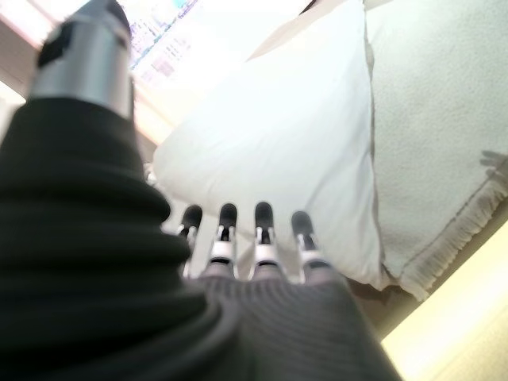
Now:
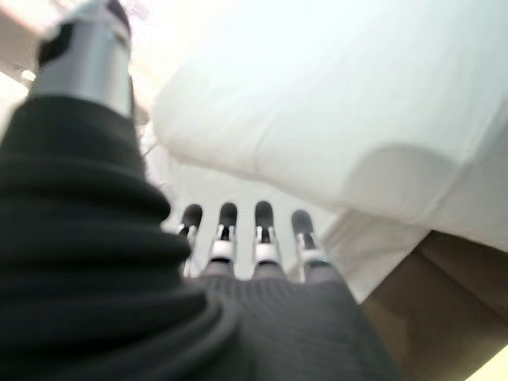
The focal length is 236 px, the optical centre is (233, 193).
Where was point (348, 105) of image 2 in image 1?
[260, 176]
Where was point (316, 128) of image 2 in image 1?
[242, 188]
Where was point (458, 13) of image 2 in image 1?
[322, 129]
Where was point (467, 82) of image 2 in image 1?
[315, 171]
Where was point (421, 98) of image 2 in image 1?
[293, 178]
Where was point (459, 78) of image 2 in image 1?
[313, 169]
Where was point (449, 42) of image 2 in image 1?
[313, 146]
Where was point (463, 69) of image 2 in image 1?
[315, 163]
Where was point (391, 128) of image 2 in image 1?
[276, 194]
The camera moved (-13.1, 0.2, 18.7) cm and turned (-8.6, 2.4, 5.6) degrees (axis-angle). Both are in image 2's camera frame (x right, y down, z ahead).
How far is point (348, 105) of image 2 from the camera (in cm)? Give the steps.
Match in image 1: (260, 176)
Lens distortion: small
Without the rotation = (260, 176) rotated by (8.6, -2.4, -5.6) degrees = (247, 138)
Disparity in x = 247 - 348 = -101 px
Pixels from centre = 247 - 233 = 14 px
Depth = (focal length * move right - pixels from centre * move ahead) / disparity = (236 * (-13.1) - 14 * 18.7) / (-101) = (-3091.6 - 261.8) / (-101) = -3353.4 / (-101) = 33.2 cm
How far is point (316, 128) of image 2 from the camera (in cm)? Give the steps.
Match in image 1: (242, 188)
Lens distortion: small
Without the rotation = (242, 188) rotated by (8.6, -2.4, -5.6) degrees = (230, 152)
Disparity in x = 230 - 316 = -86 px
Pixels from centre = 230 - 233 = -3 px
Depth = (focal length * move right - pixels from centre * move ahead) / disparity = (236 * (-13.1) - (-3) * 18.7) / (-86) = (-3091.6 - (-56.1)) / (-86) = -3035.5 / (-86) = 35.3 cm
